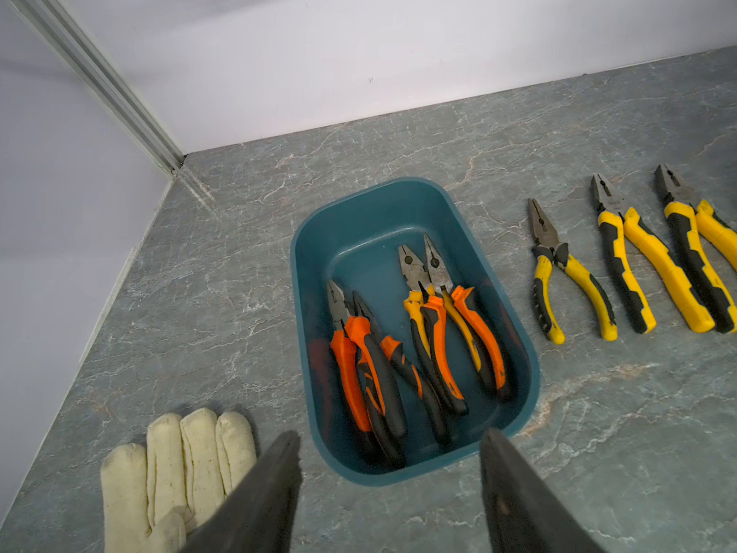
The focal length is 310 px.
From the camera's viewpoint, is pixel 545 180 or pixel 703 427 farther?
pixel 545 180

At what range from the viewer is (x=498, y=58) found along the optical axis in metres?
0.45

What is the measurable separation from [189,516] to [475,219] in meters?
0.38

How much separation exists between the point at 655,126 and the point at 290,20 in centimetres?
49.5

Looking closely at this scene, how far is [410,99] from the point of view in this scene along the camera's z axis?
0.51 m

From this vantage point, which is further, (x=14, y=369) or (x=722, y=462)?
(x=14, y=369)

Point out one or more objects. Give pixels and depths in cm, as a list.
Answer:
- cream work glove [176, 459]: 28.6 cm
- dark teal storage box [367, 206]: 33.9 cm

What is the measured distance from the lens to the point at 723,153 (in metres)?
0.32

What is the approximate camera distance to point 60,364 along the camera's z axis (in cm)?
42.0

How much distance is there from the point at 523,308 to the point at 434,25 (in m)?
0.39

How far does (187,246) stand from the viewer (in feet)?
1.49

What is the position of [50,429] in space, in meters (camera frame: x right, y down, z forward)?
(-0.344, 0.156, 0.356)

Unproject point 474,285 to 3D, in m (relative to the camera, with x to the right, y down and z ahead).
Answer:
(0.098, 0.008, 0.280)

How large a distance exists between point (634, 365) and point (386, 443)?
211mm

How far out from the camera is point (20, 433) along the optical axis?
37.4 cm

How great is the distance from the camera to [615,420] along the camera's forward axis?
0.23m

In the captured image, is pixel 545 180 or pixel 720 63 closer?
pixel 545 180

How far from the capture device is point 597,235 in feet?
1.02
